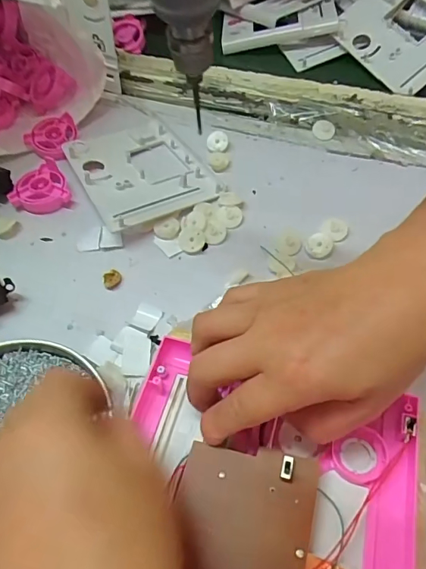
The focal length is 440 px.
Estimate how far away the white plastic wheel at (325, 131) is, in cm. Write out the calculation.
Edges: (311, 130), (335, 130)
True span ≈ 2.5 cm
Span in pixels = 335 - 311 = 24 px
Depth = focal length · true span / span in pixels = 440 · 2.5 / 24 = 45.8 cm
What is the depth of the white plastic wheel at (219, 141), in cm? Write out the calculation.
Edges: (206, 141), (228, 141)
True span ≈ 2.3 cm
Span in pixels = 228 - 206 = 22 px
Depth = focal length · true span / span in pixels = 440 · 2.3 / 22 = 46.0 cm
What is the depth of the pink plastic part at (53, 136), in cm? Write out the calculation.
Edges: (23, 136), (77, 136)
True span ≈ 5.5 cm
Span in pixels = 77 - 23 = 54 px
Depth = focal length · true span / span in pixels = 440 · 5.5 / 54 = 44.8 cm
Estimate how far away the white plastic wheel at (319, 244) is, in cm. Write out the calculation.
Edges: (305, 245), (334, 245)
True span ≈ 2.5 cm
Span in pixels = 334 - 305 = 29 px
Depth = focal length · true span / span in pixels = 440 · 2.5 / 29 = 37.9 cm
